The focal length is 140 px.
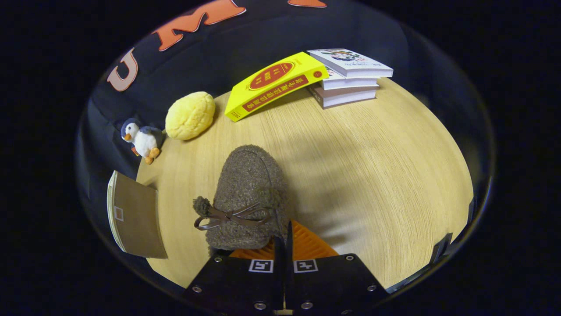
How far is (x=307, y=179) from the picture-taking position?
0.225 metres

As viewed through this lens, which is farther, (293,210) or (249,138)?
(249,138)

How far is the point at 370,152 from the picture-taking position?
0.701 feet

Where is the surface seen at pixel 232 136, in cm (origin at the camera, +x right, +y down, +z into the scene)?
(-12.1, -7.2, 31.7)

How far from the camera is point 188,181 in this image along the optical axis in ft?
0.973

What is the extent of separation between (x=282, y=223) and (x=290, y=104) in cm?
29.8

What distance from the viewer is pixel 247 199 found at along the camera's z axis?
121 mm

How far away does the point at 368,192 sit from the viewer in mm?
187

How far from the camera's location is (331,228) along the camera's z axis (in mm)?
180

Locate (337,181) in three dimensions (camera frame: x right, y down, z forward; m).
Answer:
(0.081, 0.031, 0.210)

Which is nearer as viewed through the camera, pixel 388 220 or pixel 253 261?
pixel 253 261

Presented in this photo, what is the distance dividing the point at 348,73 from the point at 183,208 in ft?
1.638

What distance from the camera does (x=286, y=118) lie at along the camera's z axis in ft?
0.974

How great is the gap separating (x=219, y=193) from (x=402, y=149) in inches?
11.62

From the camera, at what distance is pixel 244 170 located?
142 millimetres

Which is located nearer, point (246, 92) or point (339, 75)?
point (339, 75)

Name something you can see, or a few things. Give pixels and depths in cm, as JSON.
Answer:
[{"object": "shoe", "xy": [247, 197], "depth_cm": 12.3}, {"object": "tabletop", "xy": [373, 175], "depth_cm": 19.6}]

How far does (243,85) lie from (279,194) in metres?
0.387
